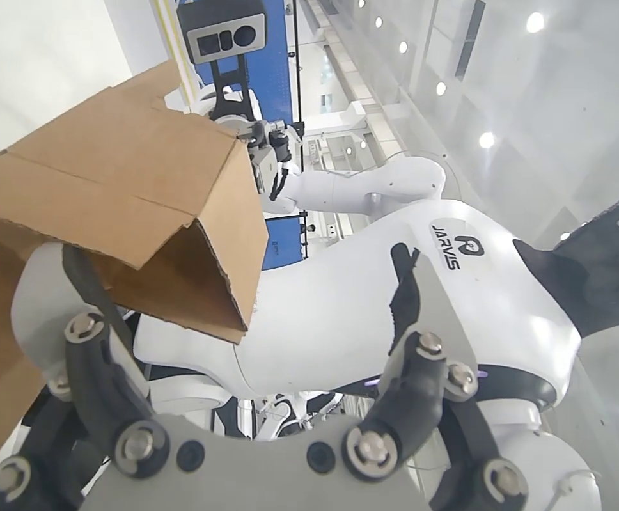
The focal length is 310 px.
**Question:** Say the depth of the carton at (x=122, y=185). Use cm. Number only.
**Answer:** 10.3

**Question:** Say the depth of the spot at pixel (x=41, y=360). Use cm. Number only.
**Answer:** 6.8

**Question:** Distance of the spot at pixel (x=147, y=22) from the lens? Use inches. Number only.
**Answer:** 78.1

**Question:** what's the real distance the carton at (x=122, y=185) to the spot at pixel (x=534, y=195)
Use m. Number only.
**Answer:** 5.296

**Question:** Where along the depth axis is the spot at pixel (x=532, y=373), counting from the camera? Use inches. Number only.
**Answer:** 14.3

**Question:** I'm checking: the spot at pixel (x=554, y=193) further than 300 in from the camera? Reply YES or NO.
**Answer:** NO

